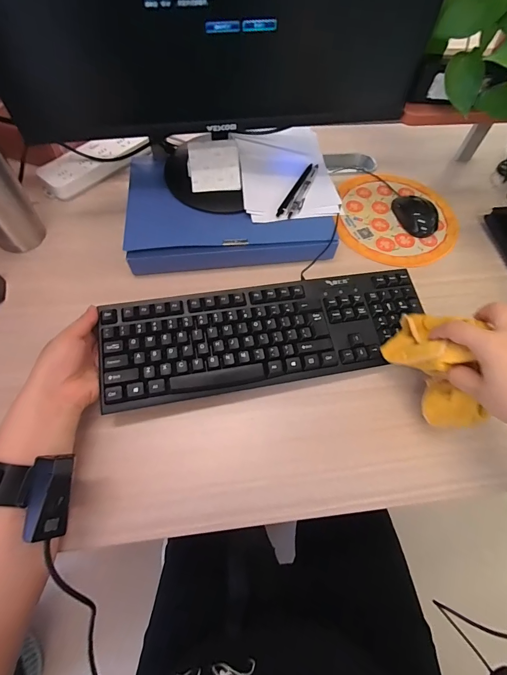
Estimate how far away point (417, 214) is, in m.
0.544
